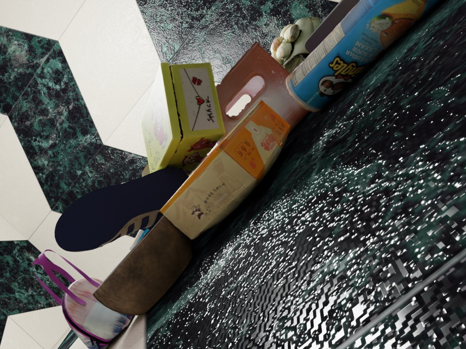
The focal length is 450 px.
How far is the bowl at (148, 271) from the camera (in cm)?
64.9
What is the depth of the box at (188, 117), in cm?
72.2
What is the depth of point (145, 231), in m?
0.838
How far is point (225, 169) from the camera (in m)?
0.607
